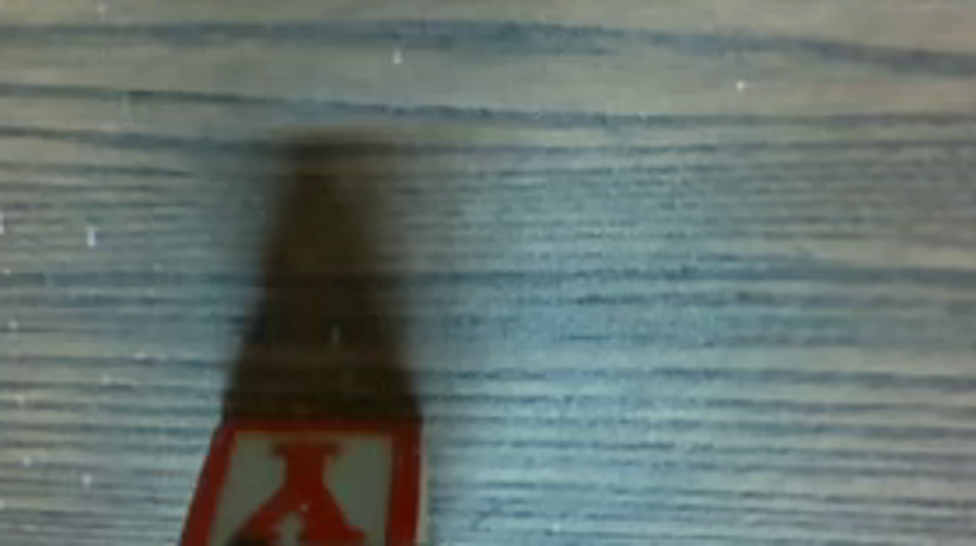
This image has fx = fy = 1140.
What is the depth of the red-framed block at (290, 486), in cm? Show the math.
Real size: about 2.9 cm
Endpoints: (201, 486), (421, 486)
Apparent size = 421 - 201 = 220 px
Depth = focal length * real size / apparent size = 1140 * 2.9 / 220 = 15.0 cm
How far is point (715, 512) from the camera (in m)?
0.165
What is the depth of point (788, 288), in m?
0.148
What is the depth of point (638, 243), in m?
0.147
